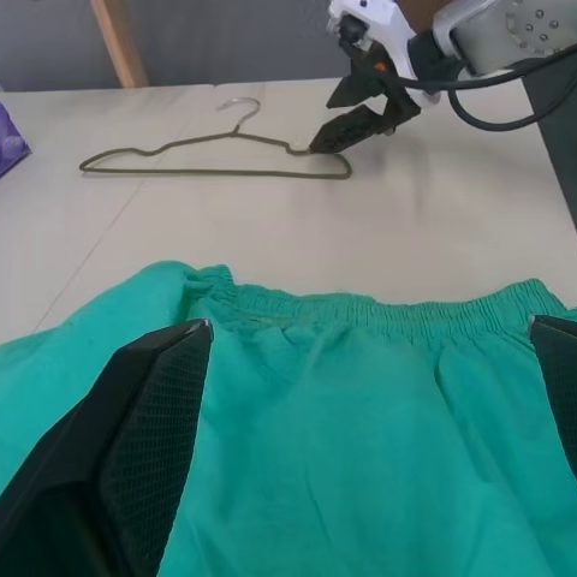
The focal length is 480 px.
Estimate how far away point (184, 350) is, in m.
0.09
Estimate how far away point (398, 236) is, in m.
0.36
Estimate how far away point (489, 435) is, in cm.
21.7
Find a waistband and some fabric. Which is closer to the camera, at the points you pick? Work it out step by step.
Waistband: at (509, 307), depth ~ 27.0 cm
Fabric: at (378, 439), depth ~ 20.4 cm
Comparison: 20.4 < 27.0
Closer: fabric
